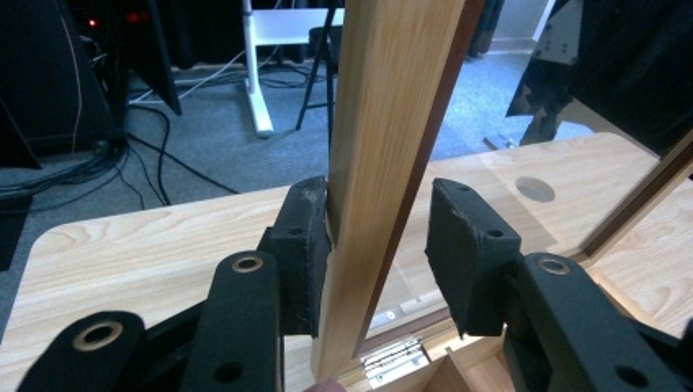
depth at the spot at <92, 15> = 1.358 metres
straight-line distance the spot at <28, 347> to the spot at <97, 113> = 1.171 metres
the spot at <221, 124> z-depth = 1.528 metres
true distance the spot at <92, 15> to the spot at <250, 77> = 0.623 metres
